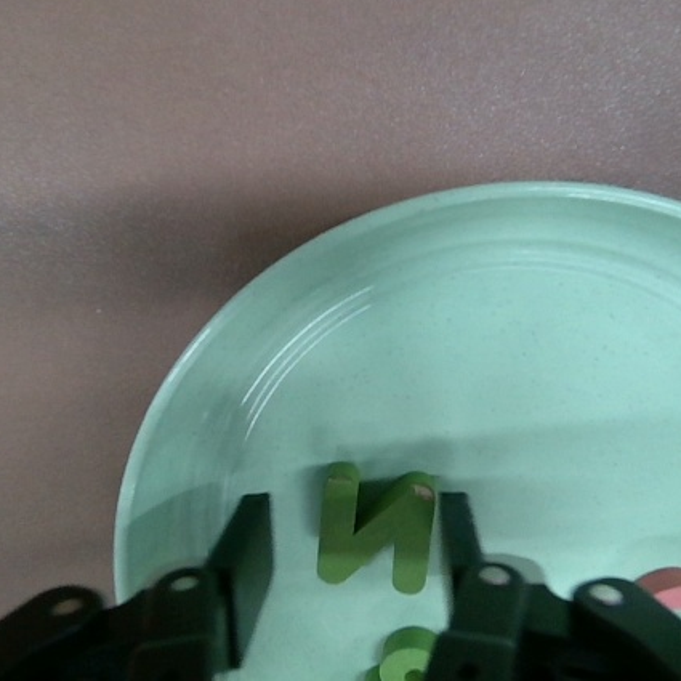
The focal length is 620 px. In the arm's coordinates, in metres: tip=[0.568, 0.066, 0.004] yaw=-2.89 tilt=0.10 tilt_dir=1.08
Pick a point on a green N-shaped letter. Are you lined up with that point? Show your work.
Green N-shaped letter: pixel (399, 519)
Going straight down, the gripper lands at: (353, 524)
Gap right in the image ~ 0.013 m
Gap up in the image ~ 0.005 m
Image right, in the arm's axes = (cos(yaw), sin(yaw)) = (cos(-2.89), sin(-2.89)) = (-0.969, -0.249)
Image up, in the arm's axes = (-sin(yaw), cos(yaw)) = (0.249, -0.969)
Move = gap right * image right + gap up * image up = 0.013 * (-0.969, -0.249) + 0.005 * (0.249, -0.969) = (-0.011, -0.008) m
Target = tip + move = (0.568, 0.066) + (-0.011, -0.008) = (0.557, 0.058) m
Distance to move = sqrt((-0.011)**2 + (-0.008)**2) = 0.014 m
Lined up (within 0.02 m)? 0.014 < 0.02, so yes
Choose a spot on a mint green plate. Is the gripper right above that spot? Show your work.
Mint green plate: pixel (644, 391)
Going straight down, the gripper lands at: (353, 524)
Gap right in the image ~ 0.075 m
Gap up in the image ~ 0.035 m
Image right, in the arm's axes = (cos(yaw), sin(yaw)) = (cos(-2.89), sin(-2.89)) = (-0.969, -0.249)
Image up, in the arm's axes = (-sin(yaw), cos(yaw)) = (0.249, -0.969)
Move = gap right * image right + gap up * image up = 0.075 * (-0.969, -0.249) + 0.035 * (0.249, -0.969) = (-0.064, -0.053) m
Target = tip + move = (0.568, 0.066) + (-0.064, -0.053) = (0.504, 0.013) m
Distance to move = sqrt((-0.064)**2 + (-0.053)**2) = 0.083 m
Lined up (within 0.02 m)? 0.083 >= 0.02, so no
